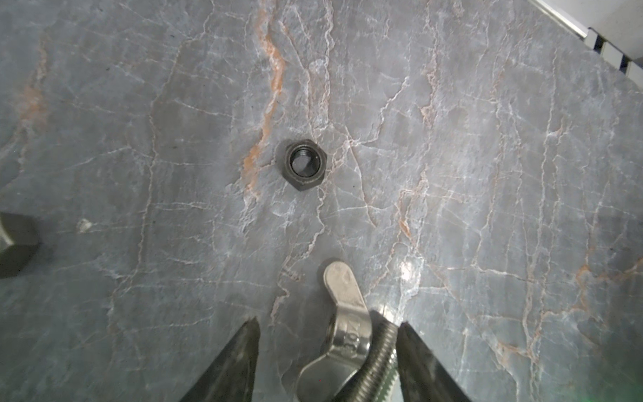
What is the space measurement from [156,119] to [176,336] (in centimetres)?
9.5

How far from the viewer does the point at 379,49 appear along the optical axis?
0.144 m

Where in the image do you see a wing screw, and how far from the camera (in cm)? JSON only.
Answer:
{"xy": [344, 318], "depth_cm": 10.1}

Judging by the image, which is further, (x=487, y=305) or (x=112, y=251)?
(x=487, y=305)

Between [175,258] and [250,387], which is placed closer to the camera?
[250,387]

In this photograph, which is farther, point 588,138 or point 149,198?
point 588,138

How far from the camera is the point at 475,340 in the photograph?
0.124 metres

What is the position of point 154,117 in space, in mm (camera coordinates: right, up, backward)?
(-82, 38, -117)

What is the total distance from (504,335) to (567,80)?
6.94 inches

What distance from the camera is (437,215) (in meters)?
0.132

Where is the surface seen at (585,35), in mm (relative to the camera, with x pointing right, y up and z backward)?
(238, 140, -202)

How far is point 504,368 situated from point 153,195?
0.644 ft

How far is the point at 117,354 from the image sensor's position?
0.327ft

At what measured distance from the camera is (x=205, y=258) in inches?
4.34

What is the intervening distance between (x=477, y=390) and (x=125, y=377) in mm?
163

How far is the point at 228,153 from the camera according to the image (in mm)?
120

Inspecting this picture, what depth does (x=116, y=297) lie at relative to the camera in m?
0.103

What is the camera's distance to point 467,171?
0.140 m
